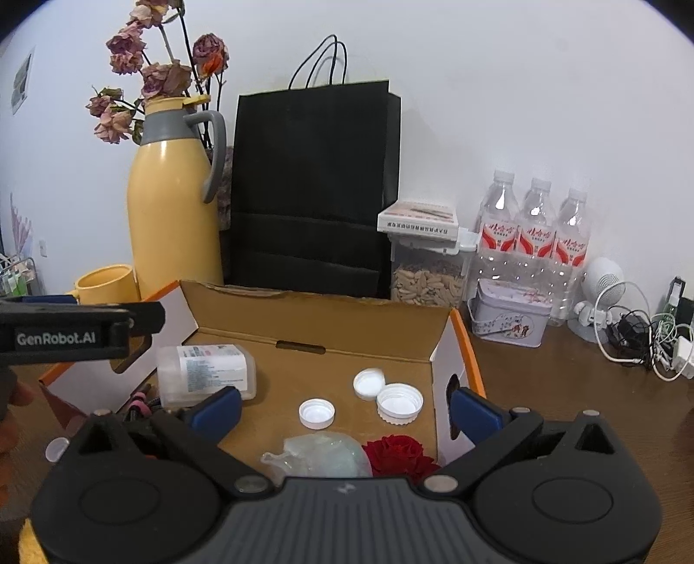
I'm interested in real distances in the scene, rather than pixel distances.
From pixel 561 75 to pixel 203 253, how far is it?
61.8 cm

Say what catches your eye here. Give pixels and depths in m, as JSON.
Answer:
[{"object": "plain white wall", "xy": [521, 87], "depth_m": 0.355}, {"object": "brown wooden table", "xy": [564, 391], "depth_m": 0.302}]

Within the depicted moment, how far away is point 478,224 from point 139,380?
0.491 metres

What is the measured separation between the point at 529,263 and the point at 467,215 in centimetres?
12.5

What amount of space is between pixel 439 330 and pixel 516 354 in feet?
0.439

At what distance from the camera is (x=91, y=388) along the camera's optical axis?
0.212 m

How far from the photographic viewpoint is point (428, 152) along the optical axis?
0.453m

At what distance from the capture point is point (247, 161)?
442mm

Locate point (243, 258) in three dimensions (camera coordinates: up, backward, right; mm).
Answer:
(89, -504, -169)

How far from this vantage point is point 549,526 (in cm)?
3.8

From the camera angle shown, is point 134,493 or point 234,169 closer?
point 134,493

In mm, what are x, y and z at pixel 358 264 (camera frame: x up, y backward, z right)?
(66, -442, 16)

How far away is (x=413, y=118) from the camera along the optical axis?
1.430 ft

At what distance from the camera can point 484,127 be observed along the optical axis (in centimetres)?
40.7

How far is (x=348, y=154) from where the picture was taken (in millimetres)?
387

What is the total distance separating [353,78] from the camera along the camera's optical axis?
1.416ft

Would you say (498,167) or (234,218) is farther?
(234,218)
